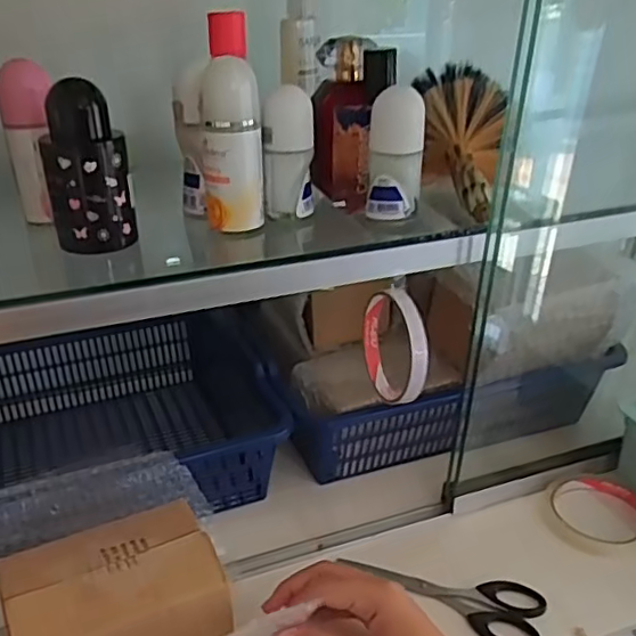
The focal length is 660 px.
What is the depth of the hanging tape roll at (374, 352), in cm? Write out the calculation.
Edges: (393, 282), (411, 402)
Physical size: about 8.8 cm
Size in the image = sqrt((411 - 393)^2 + (402 - 282)^2) = 121 px
Depth = focal length * physical size / size in the image = 660 * 8.8 / 121 = 48.0 cm
